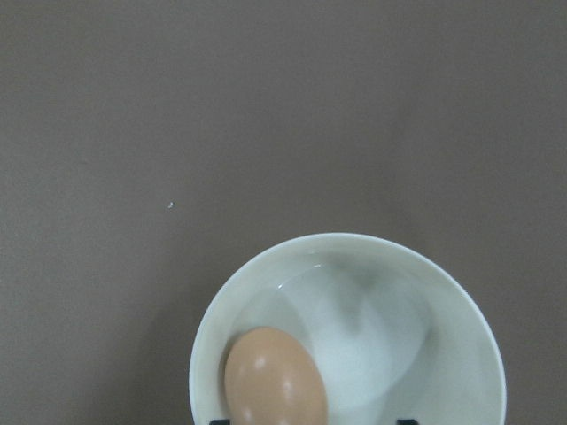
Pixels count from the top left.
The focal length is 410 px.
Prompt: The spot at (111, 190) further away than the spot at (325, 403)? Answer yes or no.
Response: Yes

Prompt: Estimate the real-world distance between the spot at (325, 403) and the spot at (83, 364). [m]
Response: 0.128 metres

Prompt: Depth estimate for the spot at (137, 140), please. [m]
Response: 0.216 metres

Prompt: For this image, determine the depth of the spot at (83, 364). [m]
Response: 0.216 metres

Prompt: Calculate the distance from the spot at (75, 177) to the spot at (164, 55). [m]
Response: 0.080 metres

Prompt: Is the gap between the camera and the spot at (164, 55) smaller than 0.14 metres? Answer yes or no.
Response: No

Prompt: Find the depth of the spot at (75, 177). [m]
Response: 0.219 metres

